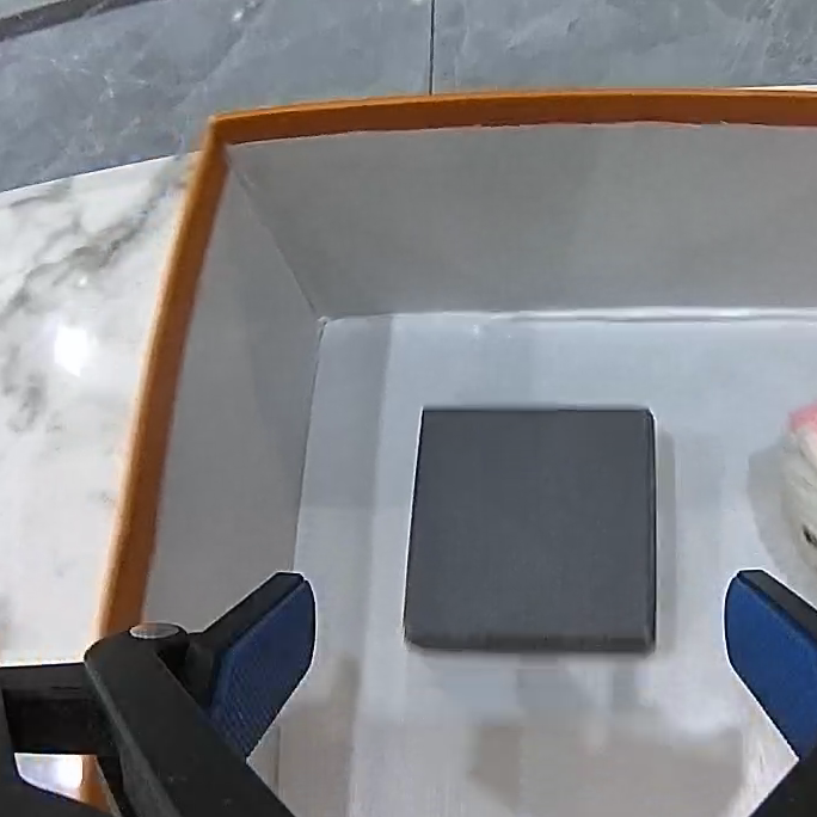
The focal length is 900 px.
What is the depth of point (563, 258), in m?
0.285
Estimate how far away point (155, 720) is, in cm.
7.7
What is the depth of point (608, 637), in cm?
24.2
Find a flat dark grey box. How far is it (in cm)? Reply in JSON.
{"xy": [533, 530], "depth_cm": 25.6}
